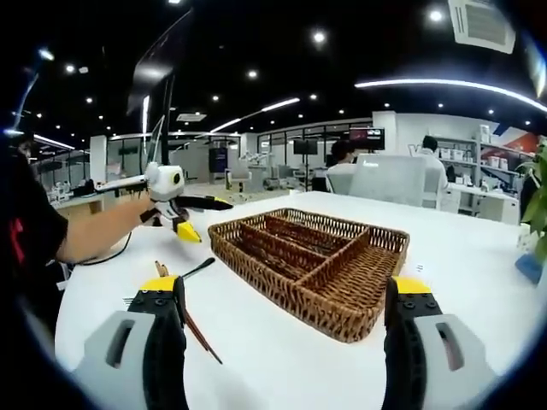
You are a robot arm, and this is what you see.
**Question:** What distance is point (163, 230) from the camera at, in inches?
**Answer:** 18.1 inches.

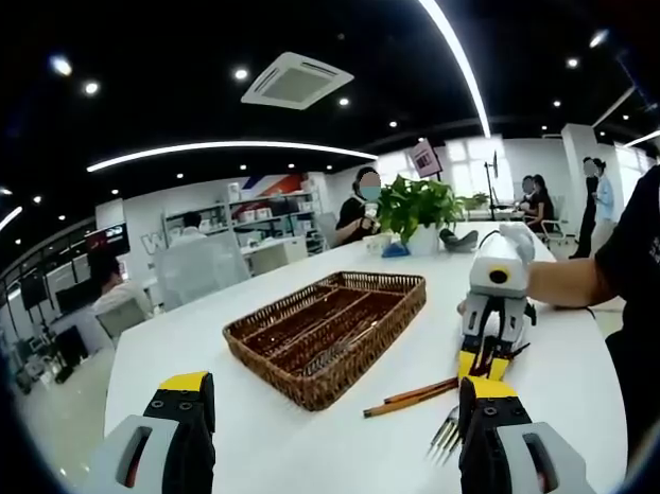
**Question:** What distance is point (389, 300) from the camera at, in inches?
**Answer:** 15.5 inches.

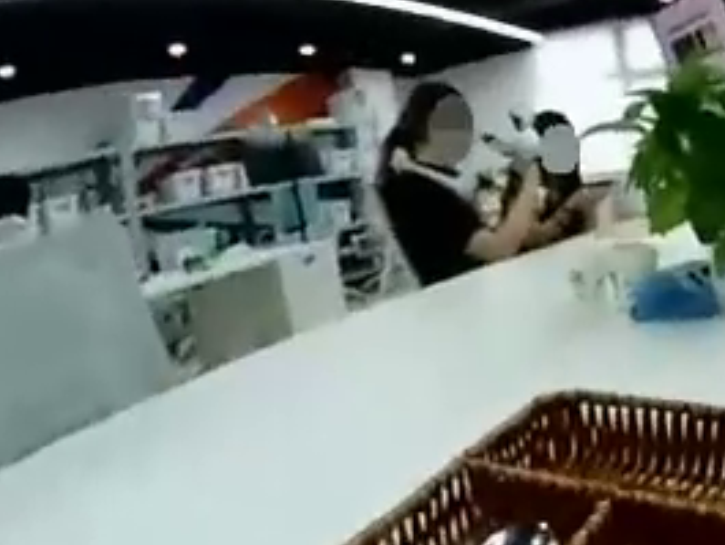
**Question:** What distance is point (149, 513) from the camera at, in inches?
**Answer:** 15.9 inches.

